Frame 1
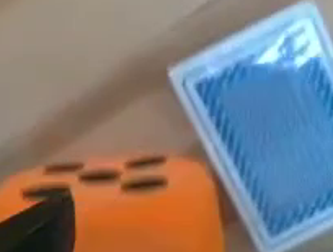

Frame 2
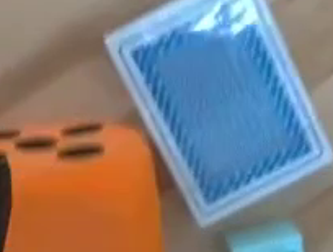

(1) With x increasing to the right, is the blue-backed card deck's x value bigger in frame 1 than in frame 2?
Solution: yes
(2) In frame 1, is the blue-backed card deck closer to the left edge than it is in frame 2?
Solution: no
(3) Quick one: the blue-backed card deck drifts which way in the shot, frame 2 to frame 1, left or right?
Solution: right
